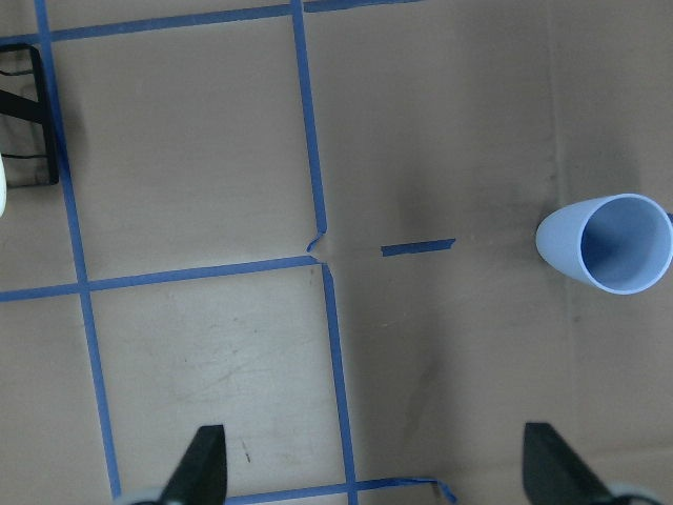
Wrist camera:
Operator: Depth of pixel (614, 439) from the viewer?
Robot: About 50.3 centimeters.
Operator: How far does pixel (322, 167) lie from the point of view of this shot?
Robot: 47.3 centimeters or so.
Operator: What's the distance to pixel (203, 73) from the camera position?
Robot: That's 46.3 centimeters.
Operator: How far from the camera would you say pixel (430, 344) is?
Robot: Close to 49.0 centimeters.
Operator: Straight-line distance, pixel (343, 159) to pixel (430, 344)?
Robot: Best guess: 20.4 centimeters.
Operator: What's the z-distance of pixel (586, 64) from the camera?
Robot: Around 46.9 centimeters.
